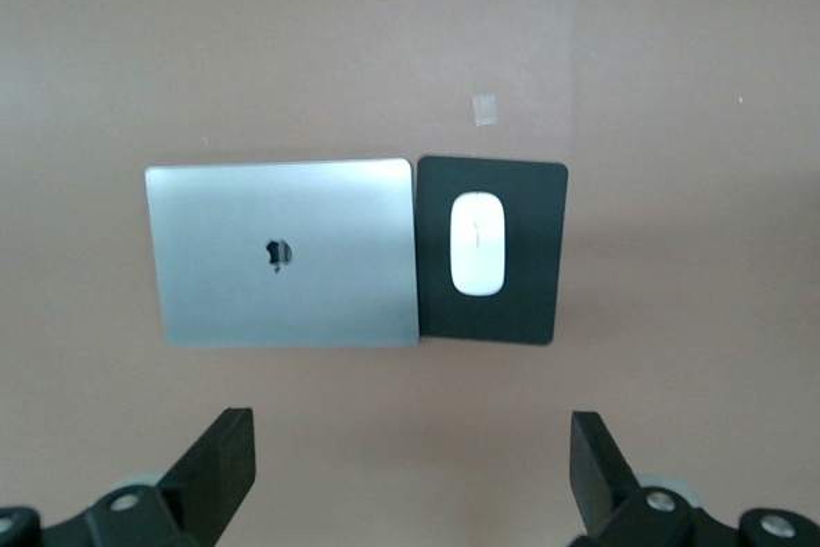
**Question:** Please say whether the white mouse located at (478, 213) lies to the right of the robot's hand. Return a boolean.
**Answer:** True

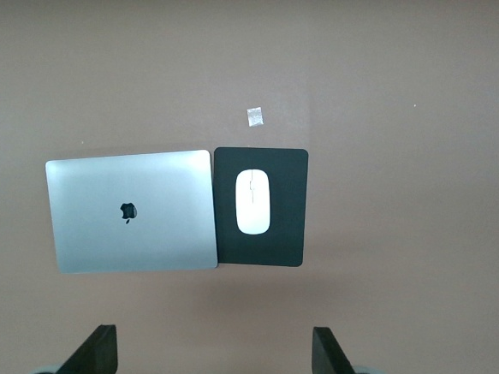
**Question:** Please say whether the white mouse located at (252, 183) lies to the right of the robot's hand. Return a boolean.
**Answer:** True

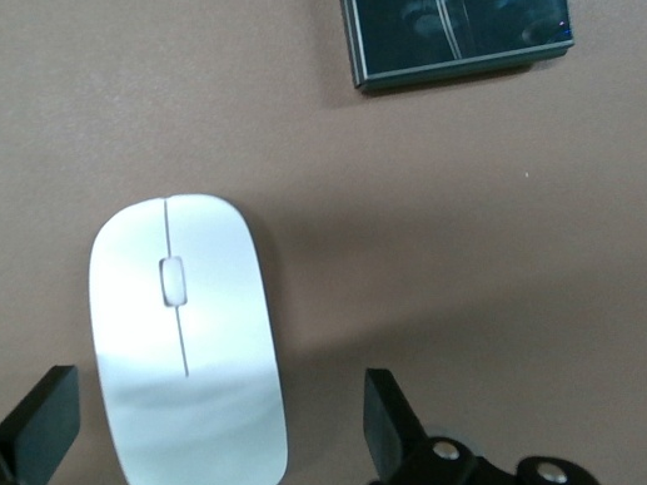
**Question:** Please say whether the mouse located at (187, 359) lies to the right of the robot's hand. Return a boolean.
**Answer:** False

